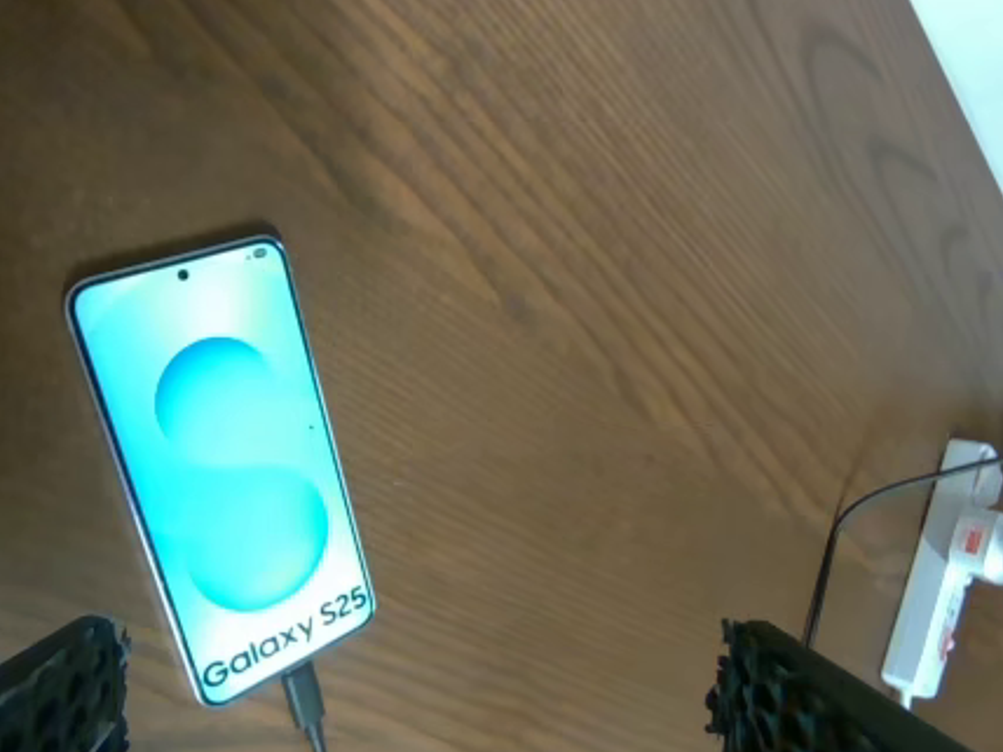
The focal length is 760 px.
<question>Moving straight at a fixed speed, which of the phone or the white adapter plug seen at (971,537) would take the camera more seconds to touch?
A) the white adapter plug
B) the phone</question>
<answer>A)</answer>
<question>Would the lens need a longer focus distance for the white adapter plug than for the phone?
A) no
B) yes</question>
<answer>B)</answer>
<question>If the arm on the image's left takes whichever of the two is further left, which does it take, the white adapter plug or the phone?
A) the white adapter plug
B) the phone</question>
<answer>B)</answer>
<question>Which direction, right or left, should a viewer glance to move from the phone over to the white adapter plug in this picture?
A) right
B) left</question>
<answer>A)</answer>
